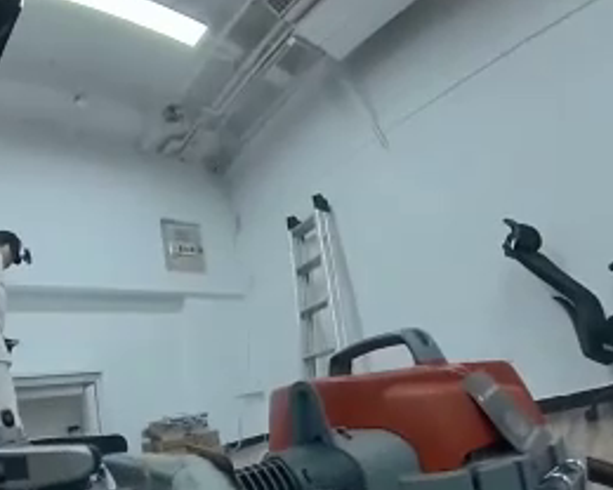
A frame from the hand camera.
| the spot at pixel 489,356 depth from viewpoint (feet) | 7.2 |
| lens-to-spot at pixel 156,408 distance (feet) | 8.5 |
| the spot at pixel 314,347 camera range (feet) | 9.6 |
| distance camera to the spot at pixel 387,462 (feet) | 0.8 |
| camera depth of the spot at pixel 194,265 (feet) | 11.4 |
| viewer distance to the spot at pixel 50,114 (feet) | 9.4 |
